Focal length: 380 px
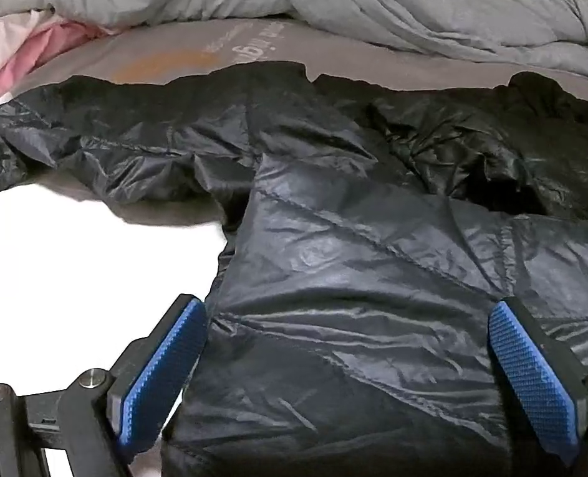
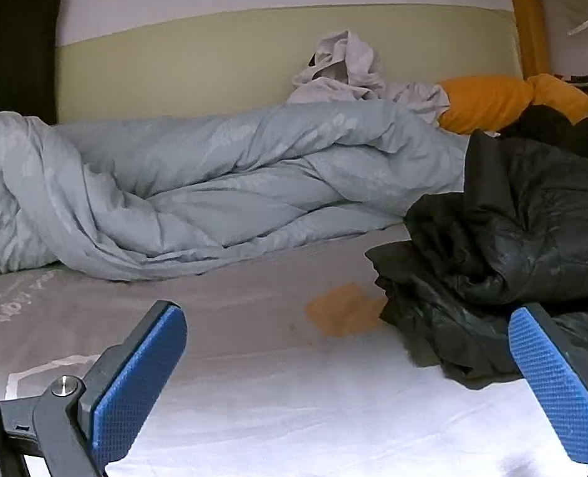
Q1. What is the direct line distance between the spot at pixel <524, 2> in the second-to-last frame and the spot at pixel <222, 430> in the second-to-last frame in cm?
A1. 66.4 centimetres

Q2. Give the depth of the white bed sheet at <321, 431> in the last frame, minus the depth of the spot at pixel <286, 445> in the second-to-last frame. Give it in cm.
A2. 14.4 centimetres

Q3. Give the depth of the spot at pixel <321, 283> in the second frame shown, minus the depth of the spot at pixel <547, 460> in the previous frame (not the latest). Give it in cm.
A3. 40.2 centimetres

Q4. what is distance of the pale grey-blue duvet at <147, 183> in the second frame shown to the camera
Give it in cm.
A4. 64.4 centimetres

